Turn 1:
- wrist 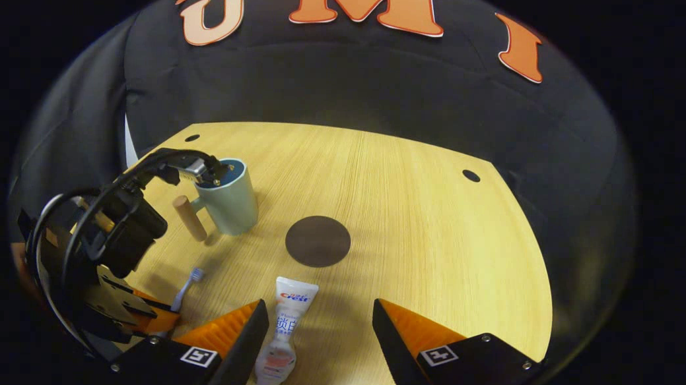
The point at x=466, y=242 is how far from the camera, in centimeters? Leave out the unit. 31.8
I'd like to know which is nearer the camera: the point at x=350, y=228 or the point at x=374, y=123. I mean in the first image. point at x=350, y=228
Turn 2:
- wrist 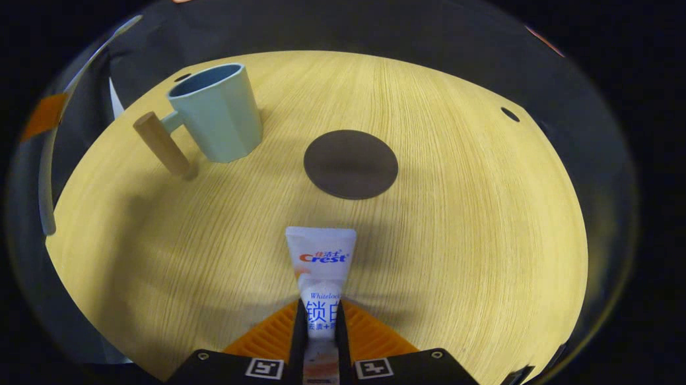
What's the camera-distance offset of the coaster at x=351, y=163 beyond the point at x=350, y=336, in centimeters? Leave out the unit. 12.6
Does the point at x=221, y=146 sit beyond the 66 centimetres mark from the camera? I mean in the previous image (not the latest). No.
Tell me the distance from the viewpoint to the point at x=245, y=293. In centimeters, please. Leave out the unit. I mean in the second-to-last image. 21.7
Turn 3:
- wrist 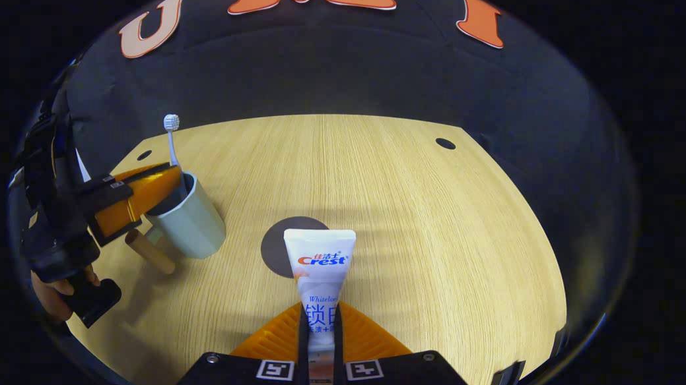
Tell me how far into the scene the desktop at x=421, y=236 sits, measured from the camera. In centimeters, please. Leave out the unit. 28.6
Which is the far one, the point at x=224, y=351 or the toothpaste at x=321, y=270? point at x=224, y=351
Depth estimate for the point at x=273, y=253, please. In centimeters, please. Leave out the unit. 24.2
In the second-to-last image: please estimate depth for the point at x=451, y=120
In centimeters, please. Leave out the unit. 28.8
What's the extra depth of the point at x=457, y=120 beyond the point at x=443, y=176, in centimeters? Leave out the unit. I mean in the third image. 20.3
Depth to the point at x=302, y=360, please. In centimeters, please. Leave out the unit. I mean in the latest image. 6.3
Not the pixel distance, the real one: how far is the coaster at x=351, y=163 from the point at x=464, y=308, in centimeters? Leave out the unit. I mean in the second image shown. 19.1
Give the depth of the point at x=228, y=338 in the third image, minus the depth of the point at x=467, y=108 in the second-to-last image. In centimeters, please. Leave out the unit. -17.8
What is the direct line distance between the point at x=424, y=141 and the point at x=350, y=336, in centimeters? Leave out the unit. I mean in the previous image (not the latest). 24.6
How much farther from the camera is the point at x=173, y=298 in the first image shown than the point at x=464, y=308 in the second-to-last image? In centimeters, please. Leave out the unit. 4.5
